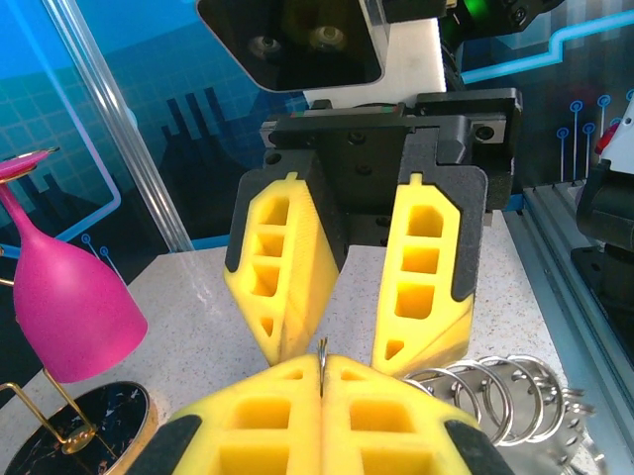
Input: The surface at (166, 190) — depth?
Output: approximately 85.0 centimeters
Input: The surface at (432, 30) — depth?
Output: approximately 11.9 centimeters
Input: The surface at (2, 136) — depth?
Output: approximately 58.5 centimeters
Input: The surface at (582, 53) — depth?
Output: approximately 55.8 centimeters
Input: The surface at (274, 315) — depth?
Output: approximately 11.9 centimeters
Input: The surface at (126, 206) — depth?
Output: approximately 78.9 centimeters
